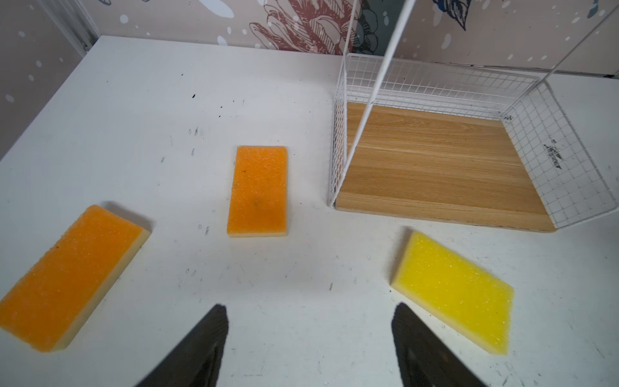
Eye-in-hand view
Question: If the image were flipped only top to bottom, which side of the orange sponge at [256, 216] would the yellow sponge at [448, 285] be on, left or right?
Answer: Right.

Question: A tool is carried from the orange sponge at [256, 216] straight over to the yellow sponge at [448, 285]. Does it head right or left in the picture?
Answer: Right.

